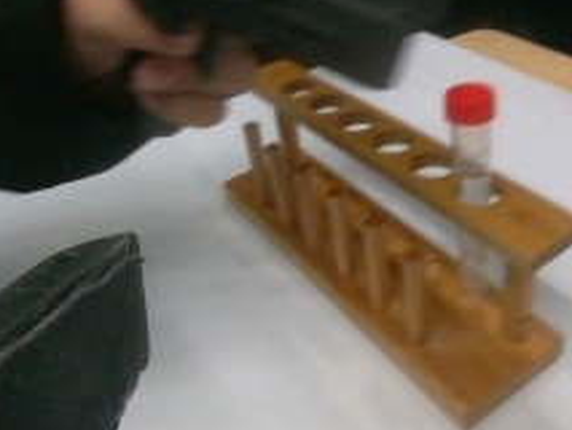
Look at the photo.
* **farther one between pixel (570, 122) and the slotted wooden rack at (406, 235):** Pixel (570, 122)
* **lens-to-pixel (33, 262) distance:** 407 mm
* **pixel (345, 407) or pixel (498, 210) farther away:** Pixel (345, 407)
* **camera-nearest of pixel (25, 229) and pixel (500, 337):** Pixel (500, 337)
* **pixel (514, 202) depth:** 241 mm
